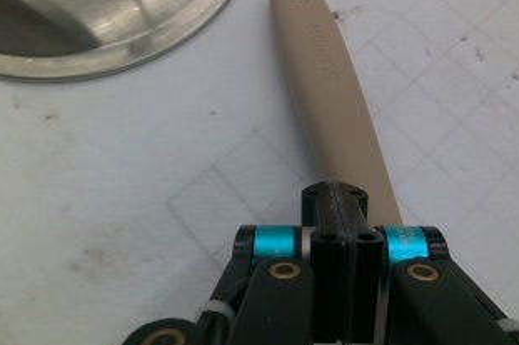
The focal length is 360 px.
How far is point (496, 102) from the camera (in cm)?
13.7
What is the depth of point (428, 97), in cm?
13.6
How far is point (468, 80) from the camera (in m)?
0.14
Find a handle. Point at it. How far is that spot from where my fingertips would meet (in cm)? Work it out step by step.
Where the fingertips would meet: pixel (326, 220), depth ≈ 11.4 cm
Handle: pixel (321, 75), depth ≈ 10.5 cm
Forward = object depth - fingertip depth = 10.5 - 11.4 = -0.9 cm
Right of the fingertips ≈ -0.2 cm
Down from the fingertips ≈ -4.3 cm
Distance = √(forward² + right² + down²) = √((-0.9)² + (-0.2)² + (-4.3)²) = 4.4 cm
